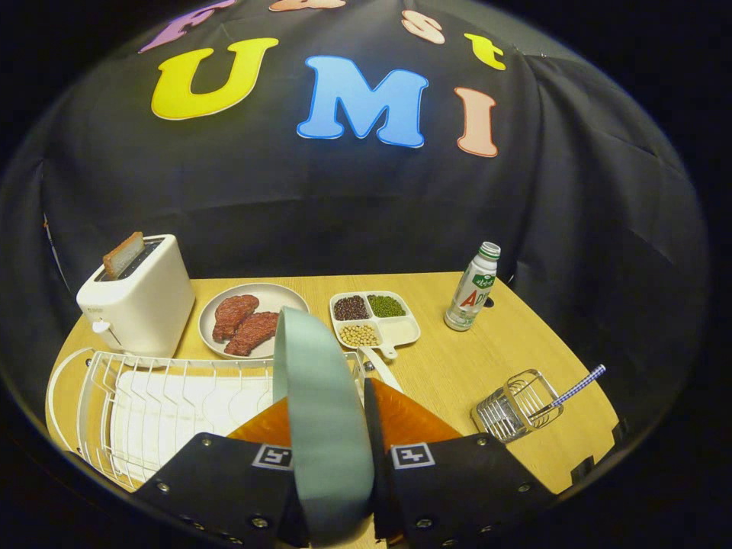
Operator: Guess how far the spot at x=511, y=194 is from the lens.
Robot: 30 inches
Operator: Which is further off, the spot at x=496, y=286 or the spot at x=450, y=434?
Robot: the spot at x=496, y=286
Operator: need distance the spot at x=511, y=194 to the spot at x=496, y=286
Robot: 16 inches
Operator: Estimate how far from the lens the spot at x=422, y=362 is.
Robot: 16 inches
Operator: Which is the far one, the spot at x=376, y=168 or the spot at x=515, y=168?
Robot: the spot at x=515, y=168
Operator: Where along the depth axis is the spot at x=508, y=357, counting from the camera?
Robot: 16 inches
